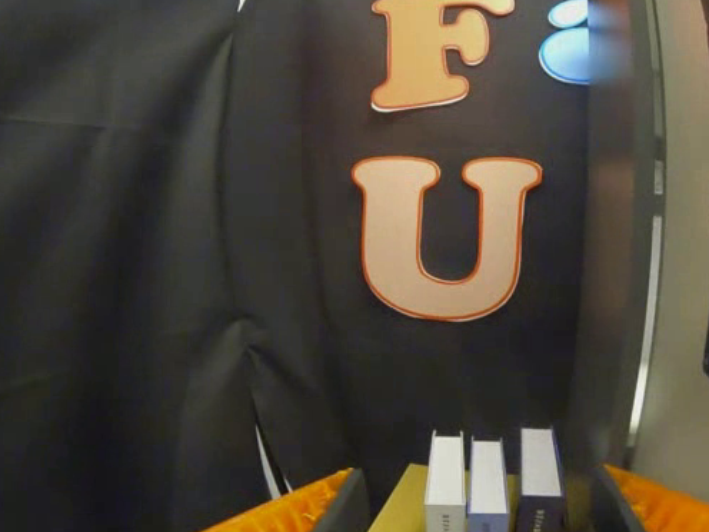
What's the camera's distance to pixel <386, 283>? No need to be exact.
Roughly 32 inches.

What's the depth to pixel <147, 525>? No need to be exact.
Roughly 24 inches.

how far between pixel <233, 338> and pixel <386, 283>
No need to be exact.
Roughly 12 inches.

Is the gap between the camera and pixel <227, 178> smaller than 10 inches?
No.

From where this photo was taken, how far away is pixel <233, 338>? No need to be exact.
Roughly 32 inches.

